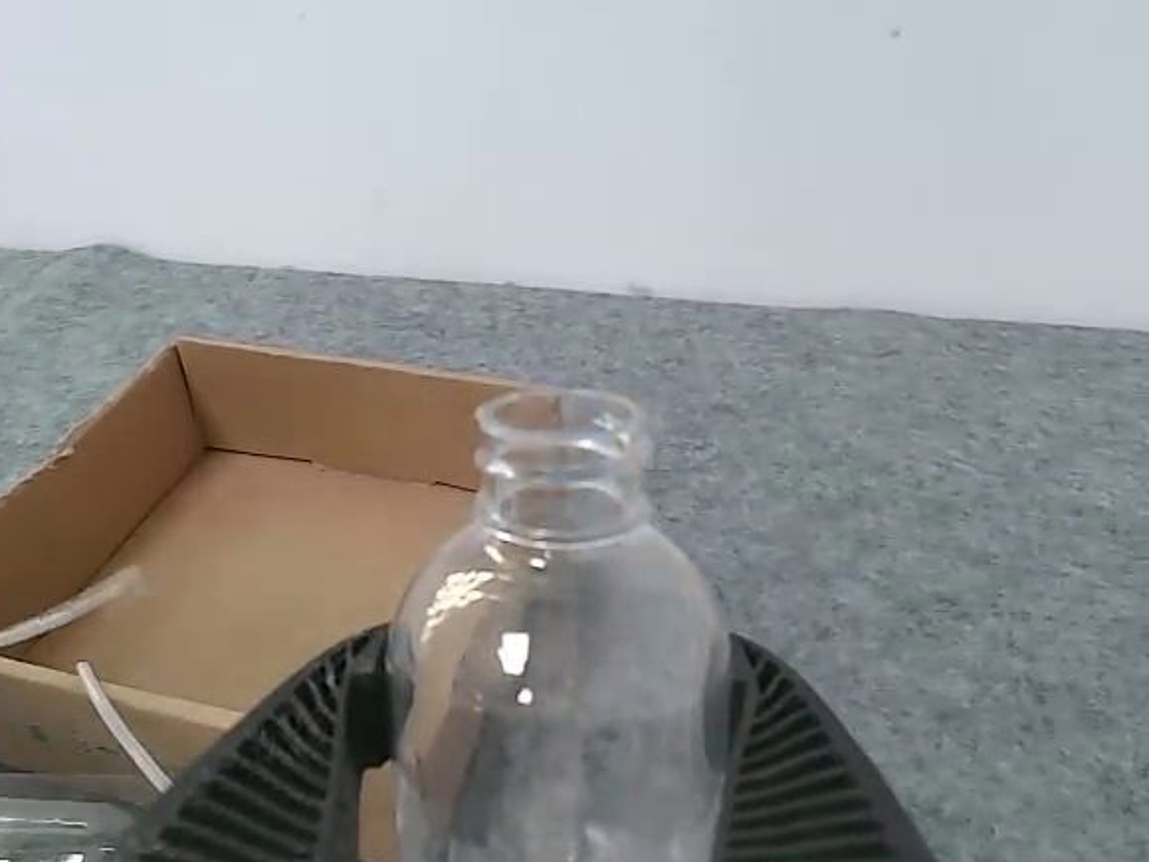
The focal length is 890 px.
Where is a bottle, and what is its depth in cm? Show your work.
Pixel: (557, 648)
Edge pixels: (389, 667), (726, 667)
Size in pixels = 726 − 389 = 337 px
Real size ≈ 4.4 cm
Distance from the camera = focal length × real size ÷ size in pixels = 890 × 4.4 ÷ 337 = 11.6 cm
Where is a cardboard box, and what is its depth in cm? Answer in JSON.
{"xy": [280, 488], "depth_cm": 34.9}
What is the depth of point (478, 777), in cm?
11.5
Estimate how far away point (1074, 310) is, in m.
0.43
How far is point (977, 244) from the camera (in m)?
0.42
